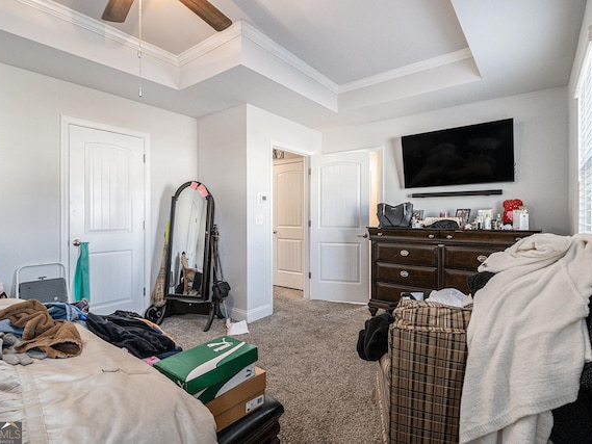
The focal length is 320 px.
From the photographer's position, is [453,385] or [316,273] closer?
[453,385]

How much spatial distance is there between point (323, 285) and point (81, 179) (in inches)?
124

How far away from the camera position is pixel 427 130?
3933mm

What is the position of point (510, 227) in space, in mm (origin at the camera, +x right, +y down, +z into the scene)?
(2159, 52, 3270)

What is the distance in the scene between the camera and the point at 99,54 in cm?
261

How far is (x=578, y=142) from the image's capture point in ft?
8.24

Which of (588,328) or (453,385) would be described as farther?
(453,385)

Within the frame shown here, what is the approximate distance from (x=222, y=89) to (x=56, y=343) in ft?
8.90

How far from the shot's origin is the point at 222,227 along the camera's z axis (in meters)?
3.80

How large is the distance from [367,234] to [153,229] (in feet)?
8.66

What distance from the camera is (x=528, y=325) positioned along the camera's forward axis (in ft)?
3.41

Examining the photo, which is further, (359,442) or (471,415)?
(359,442)

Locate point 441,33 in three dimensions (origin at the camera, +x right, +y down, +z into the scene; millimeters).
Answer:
(1239, -1607, 2748)

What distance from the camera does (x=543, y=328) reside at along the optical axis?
101 centimetres

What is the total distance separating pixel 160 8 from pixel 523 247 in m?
2.81

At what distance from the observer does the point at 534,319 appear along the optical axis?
3.41 feet

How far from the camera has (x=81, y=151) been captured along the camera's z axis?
3.10 meters

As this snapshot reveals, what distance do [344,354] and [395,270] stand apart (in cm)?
122

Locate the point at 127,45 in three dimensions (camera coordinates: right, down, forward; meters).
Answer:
(-1.50, -1.57, 2.78)

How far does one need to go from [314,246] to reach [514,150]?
2.57 metres

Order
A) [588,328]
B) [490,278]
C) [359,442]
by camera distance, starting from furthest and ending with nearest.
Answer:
[359,442]
[490,278]
[588,328]

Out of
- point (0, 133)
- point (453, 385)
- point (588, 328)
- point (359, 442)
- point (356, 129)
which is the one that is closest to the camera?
point (588, 328)

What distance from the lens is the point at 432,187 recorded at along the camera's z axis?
391 centimetres
